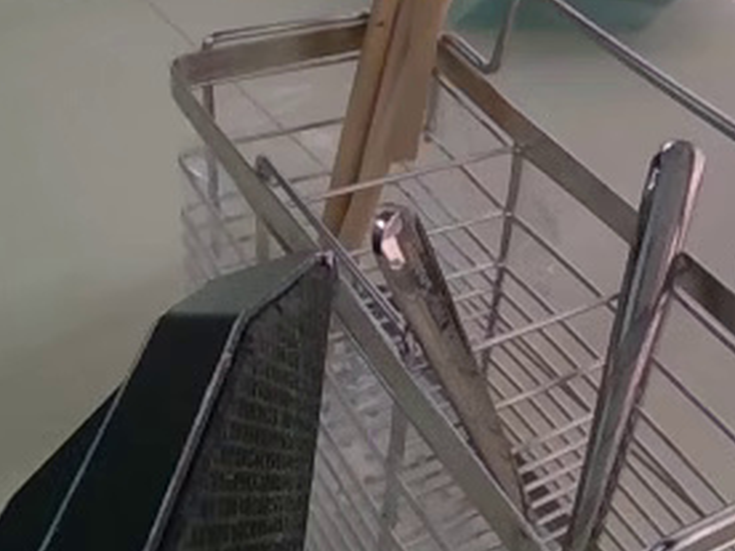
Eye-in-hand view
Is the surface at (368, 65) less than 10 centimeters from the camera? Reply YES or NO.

NO

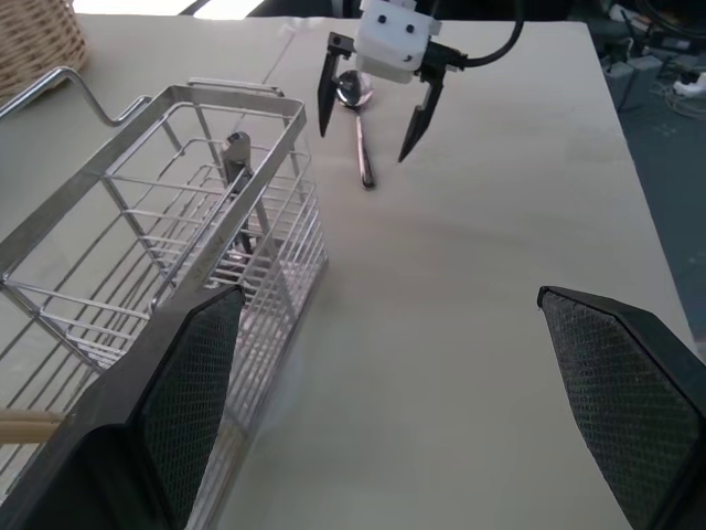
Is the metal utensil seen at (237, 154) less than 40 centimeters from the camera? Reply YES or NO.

YES

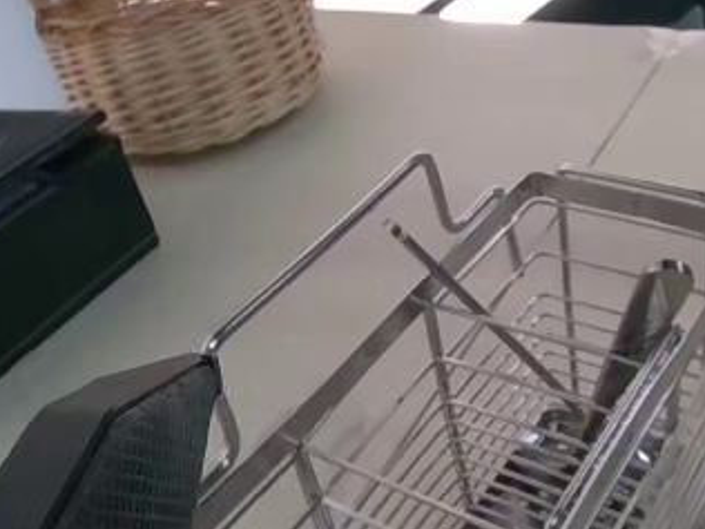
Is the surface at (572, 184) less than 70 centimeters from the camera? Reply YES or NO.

YES

